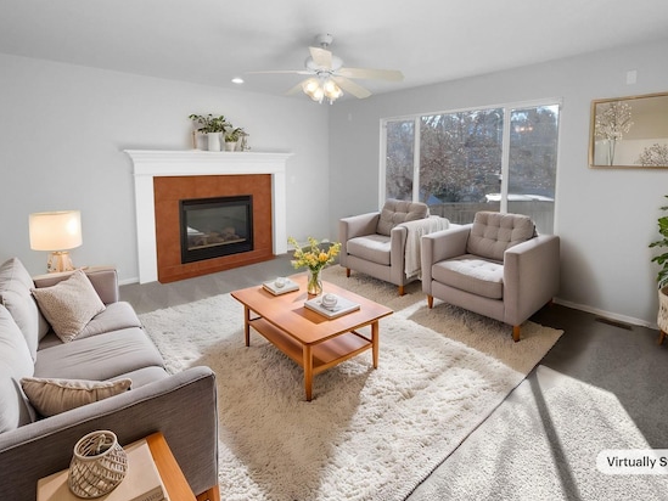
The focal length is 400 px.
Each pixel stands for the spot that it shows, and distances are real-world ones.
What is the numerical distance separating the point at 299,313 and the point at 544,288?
7.30 feet

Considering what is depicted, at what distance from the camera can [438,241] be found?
383 cm

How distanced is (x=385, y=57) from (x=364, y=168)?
237cm

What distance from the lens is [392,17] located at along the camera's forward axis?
2778mm

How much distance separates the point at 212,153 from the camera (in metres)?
5.14

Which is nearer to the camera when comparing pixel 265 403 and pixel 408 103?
pixel 265 403

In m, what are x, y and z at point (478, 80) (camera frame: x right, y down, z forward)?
(1.62, -1.89, 4.42)

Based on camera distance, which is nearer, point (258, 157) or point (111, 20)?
point (111, 20)

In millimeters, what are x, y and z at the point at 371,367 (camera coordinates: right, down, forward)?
(270, 828, 2812)

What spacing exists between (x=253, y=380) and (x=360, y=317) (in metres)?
0.82

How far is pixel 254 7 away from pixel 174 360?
2.49 m

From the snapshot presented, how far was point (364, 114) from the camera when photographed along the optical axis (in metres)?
5.90

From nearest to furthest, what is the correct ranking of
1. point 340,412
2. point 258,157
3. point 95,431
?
point 95,431
point 340,412
point 258,157

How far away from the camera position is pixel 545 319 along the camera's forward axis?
3.63m

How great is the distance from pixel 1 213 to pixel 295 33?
334cm

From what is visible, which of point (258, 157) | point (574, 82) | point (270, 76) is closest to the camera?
point (574, 82)

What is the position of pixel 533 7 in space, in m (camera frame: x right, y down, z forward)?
(1.30, -1.58, 2.57)

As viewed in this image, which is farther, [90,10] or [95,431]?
[90,10]

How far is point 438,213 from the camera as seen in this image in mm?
5228

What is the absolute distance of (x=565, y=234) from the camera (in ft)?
12.7

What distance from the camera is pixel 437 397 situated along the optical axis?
246cm

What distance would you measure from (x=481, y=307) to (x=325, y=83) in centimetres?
223

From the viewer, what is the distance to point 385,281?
4669 millimetres
